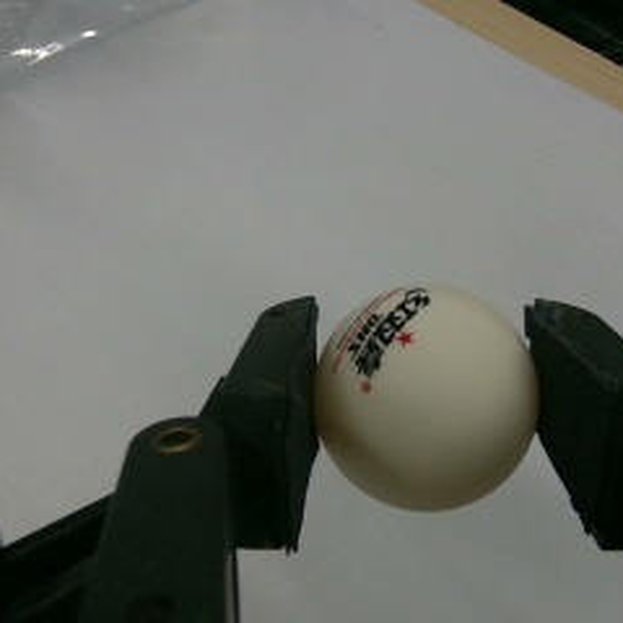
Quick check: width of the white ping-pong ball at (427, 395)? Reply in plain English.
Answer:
Around 3.7 cm, I'd say.
